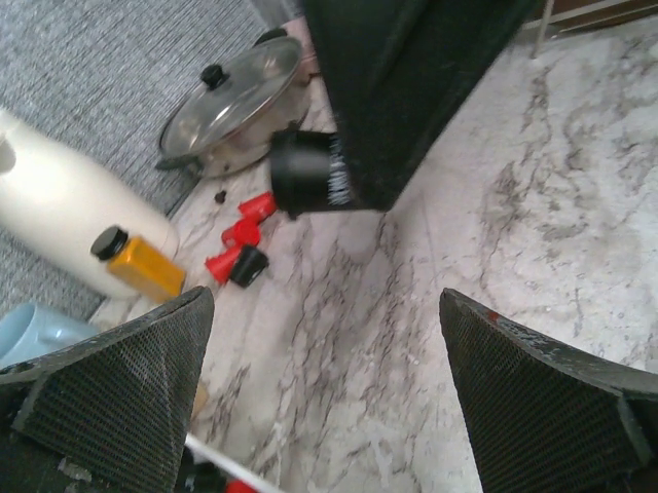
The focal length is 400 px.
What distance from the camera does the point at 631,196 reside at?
294mm

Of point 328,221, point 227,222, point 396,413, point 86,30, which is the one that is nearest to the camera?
point 396,413

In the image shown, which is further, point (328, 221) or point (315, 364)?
point (328, 221)

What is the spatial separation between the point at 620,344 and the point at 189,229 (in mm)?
521

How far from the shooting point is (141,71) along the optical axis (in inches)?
25.73

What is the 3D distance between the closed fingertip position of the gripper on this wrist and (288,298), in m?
0.257

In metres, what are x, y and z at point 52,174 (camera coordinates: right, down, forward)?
(-0.307, -0.082, 0.443)

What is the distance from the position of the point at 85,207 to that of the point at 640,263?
1.748ft

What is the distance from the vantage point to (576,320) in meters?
0.262

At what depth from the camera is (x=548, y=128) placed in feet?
1.221

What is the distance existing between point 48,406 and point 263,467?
11.04 inches

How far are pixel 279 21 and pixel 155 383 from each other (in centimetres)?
86.8

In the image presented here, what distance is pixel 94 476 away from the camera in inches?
3.09

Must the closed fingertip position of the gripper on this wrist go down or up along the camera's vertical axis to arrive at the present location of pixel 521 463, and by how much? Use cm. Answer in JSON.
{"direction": "down", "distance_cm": 2.9}

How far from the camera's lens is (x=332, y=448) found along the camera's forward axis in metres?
0.289

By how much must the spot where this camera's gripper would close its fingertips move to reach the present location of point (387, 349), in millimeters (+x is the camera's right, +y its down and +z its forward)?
(52, 62, 166)

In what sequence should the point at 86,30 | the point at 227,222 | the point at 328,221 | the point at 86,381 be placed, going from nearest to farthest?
the point at 86,381 → the point at 328,221 → the point at 227,222 → the point at 86,30

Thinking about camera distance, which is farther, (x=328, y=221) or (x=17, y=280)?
(x=17, y=280)

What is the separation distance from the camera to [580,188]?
0.319 meters

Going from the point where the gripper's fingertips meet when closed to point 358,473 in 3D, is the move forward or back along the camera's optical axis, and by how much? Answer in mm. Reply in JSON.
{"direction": "forward", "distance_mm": 120}

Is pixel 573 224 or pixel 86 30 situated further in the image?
pixel 86 30

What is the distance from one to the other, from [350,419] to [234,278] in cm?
19.9

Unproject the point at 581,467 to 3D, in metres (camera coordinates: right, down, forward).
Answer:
(0.043, 0.037, 0.068)

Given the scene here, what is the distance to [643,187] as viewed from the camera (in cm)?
29.4

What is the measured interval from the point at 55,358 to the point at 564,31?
535 millimetres

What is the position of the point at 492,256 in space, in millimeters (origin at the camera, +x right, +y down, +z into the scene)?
(131, 7, 321)

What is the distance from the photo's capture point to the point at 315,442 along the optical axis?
29.8 cm
